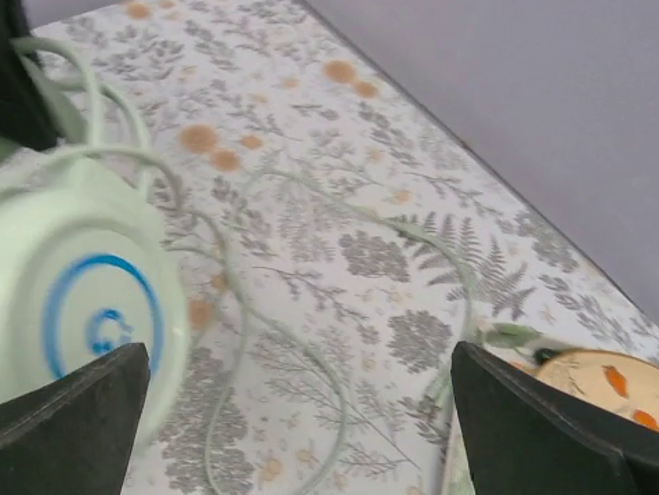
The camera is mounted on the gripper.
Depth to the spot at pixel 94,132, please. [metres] About 0.202 metres from the camera.
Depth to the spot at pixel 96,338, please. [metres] About 0.172 metres from the camera.
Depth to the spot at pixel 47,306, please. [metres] About 0.155 metres from the camera.
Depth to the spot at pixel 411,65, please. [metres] About 0.673 metres from the camera.
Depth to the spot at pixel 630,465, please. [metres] About 0.069 metres from the camera.
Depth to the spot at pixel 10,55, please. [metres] About 0.253 metres from the camera.
